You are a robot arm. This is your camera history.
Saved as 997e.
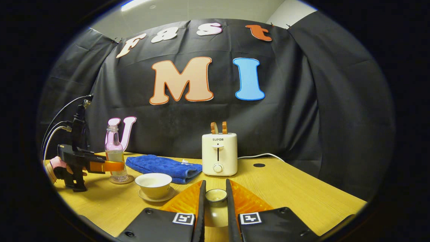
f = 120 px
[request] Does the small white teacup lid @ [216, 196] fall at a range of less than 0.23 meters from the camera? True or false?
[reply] True.
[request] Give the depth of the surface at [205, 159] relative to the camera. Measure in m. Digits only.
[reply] 0.423
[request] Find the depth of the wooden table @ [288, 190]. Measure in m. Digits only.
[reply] 0.232
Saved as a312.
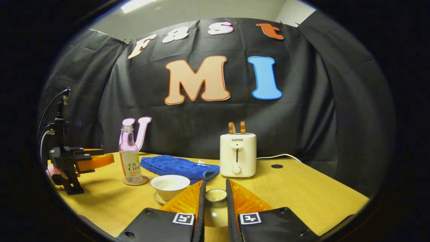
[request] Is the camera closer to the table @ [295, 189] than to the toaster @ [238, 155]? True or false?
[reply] True.
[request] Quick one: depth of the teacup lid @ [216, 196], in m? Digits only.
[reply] 0.108
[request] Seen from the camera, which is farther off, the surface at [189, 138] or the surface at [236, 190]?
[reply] surface at [189, 138]
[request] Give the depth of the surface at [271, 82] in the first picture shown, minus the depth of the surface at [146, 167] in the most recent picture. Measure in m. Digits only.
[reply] 0.210
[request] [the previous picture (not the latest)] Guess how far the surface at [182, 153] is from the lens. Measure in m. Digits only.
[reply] 0.713
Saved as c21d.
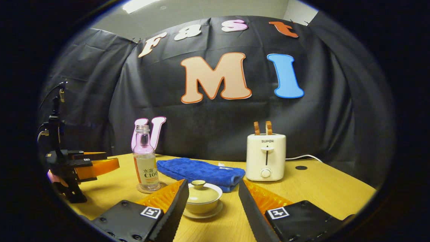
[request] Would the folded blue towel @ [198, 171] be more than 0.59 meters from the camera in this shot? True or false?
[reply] False.
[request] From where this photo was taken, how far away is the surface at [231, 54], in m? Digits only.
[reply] 0.630
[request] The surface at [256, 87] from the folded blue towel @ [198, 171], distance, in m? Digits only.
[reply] 0.536
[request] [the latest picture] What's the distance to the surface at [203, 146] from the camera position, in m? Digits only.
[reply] 0.700
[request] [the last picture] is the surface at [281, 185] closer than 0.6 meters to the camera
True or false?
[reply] True.
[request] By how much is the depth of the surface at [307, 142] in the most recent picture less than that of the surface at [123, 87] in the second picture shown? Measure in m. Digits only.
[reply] 0.309
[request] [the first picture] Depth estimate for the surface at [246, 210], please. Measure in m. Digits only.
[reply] 0.067
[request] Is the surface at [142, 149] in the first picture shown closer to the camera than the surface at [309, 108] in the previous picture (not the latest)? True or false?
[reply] False.
